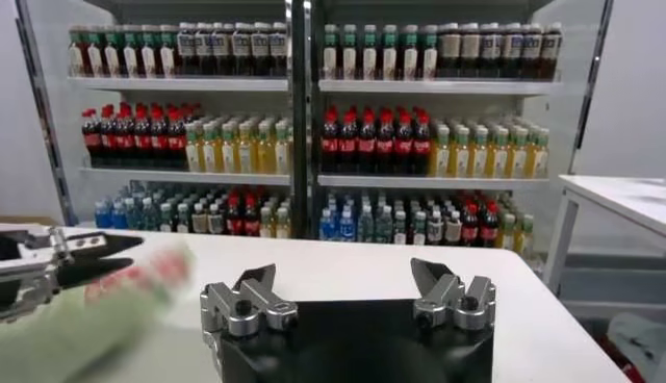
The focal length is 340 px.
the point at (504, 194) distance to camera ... 1.5 meters
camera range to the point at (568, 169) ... 1.2 meters
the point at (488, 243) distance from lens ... 1.4 meters
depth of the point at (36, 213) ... 2.2 meters
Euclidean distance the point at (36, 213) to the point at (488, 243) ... 2.7 meters
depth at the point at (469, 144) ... 1.3 meters
